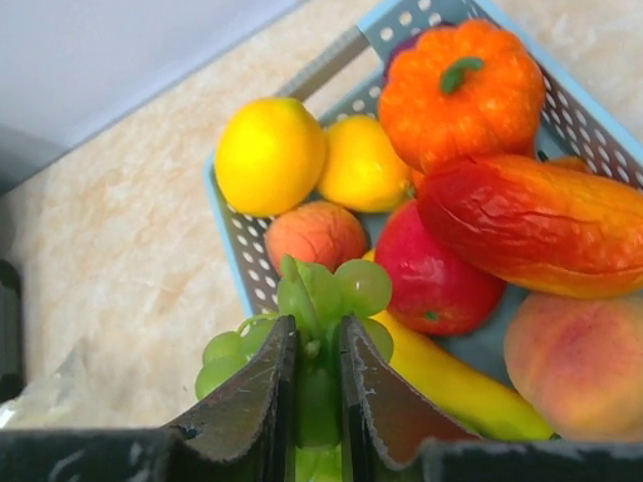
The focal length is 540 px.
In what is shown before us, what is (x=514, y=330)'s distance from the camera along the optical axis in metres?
0.254

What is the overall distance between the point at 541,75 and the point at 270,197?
16.8 centimetres

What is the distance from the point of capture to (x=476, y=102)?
0.814 ft

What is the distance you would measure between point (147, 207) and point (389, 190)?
31.0 centimetres

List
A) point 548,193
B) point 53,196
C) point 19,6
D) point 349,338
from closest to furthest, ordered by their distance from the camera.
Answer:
point 349,338 < point 548,193 < point 19,6 < point 53,196

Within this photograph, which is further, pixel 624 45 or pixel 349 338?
pixel 624 45

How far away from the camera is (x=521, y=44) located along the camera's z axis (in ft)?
0.863

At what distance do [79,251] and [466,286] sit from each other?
47.6cm

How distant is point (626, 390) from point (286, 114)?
226mm

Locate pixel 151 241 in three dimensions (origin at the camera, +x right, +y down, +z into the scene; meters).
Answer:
(-0.166, 0.001, 0.534)

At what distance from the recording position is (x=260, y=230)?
1.279 ft

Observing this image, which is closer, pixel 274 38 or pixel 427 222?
pixel 427 222

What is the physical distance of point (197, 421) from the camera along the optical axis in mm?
78

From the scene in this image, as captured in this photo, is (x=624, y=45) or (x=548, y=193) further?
(x=624, y=45)

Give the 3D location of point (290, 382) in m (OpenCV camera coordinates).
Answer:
(-0.005, 0.025, 0.096)

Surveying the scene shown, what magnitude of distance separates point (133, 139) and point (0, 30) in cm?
16.3

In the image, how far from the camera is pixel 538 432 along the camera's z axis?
24.7 cm

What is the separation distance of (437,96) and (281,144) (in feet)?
0.336

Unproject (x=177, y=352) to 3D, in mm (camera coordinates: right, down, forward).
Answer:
(-121, 94, 458)

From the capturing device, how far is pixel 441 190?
236 mm

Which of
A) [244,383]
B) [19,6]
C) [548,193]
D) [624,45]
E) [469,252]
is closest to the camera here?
[244,383]

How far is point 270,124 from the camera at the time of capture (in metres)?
0.323

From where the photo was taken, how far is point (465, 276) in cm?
26.5
